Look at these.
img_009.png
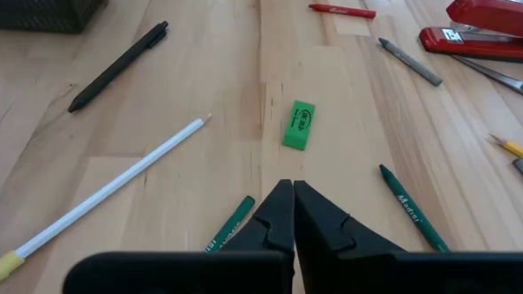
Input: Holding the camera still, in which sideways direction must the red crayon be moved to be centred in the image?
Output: Left
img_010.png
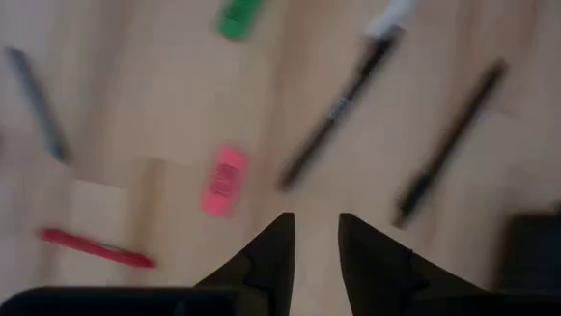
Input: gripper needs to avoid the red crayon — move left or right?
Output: Right
